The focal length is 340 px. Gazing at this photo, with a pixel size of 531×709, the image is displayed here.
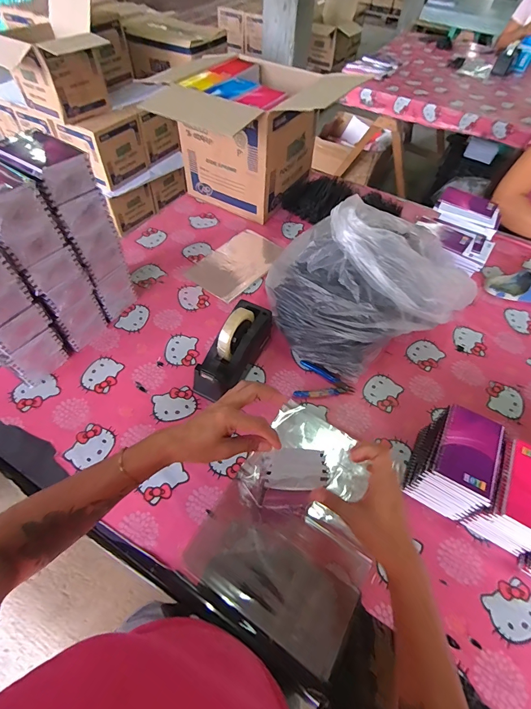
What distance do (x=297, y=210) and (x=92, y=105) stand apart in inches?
64.29

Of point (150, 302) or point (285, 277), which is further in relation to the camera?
point (150, 302)

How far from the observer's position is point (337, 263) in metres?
0.647

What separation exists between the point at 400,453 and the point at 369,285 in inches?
12.47

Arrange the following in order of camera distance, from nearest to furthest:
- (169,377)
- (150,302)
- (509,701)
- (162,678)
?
(162,678) → (509,701) → (169,377) → (150,302)

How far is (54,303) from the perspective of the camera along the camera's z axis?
63.0 cm

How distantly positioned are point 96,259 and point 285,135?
59.3cm

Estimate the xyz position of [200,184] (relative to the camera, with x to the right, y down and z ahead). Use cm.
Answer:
(-20.1, -52.8, 105.8)

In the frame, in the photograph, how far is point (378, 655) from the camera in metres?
0.476

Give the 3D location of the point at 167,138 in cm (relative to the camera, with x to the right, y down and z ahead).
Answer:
(-63.7, -140.0, 221.7)

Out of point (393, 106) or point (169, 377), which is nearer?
point (169, 377)

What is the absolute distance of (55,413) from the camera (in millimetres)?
649

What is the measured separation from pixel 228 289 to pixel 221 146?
41.2 centimetres

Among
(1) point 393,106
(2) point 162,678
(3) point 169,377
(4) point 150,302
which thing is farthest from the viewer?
(1) point 393,106

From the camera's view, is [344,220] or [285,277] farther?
[285,277]

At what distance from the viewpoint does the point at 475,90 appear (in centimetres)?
184.4

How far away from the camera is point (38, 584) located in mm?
1315

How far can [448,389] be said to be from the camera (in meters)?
0.730

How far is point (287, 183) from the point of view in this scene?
3.422ft

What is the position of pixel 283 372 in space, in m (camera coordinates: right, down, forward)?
(0.038, 0.040, 0.737)

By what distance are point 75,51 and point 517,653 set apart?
258.6 centimetres

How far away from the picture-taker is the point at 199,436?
0.392 meters

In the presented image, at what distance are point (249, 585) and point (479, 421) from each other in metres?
0.440
